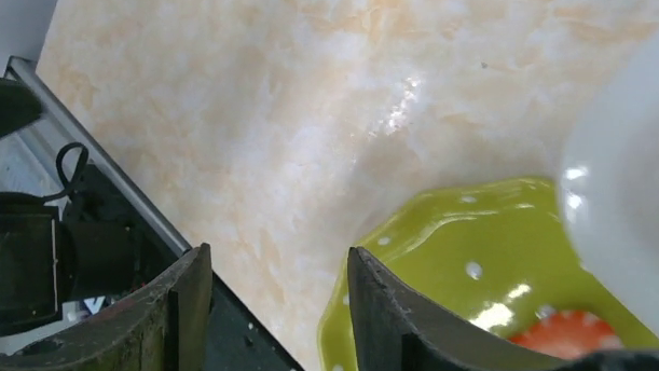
do i go right to grab the green plate at column 474, row 245? Yes or no?
Answer: Yes.
Along the approach axis only, how far from the fingertips to the green plate at column 474, row 245? Use a full sentence.
Answer: The approach-axis offset between the TCP and the green plate at column 474, row 245 is 1.9 inches.
